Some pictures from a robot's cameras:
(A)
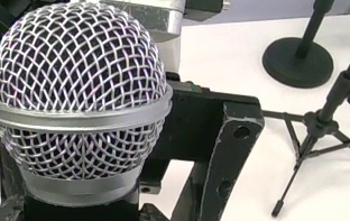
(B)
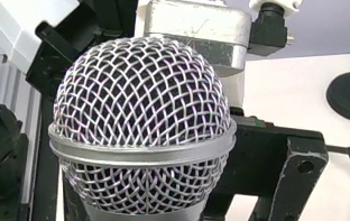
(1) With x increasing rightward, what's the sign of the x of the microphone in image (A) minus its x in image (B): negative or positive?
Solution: negative
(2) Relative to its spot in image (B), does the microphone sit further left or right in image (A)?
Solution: left
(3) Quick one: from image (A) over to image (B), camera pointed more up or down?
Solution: up
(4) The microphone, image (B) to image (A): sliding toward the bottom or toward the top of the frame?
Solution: toward the top
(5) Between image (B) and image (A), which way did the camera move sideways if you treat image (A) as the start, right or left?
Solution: left
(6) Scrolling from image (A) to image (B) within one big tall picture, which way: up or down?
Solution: up
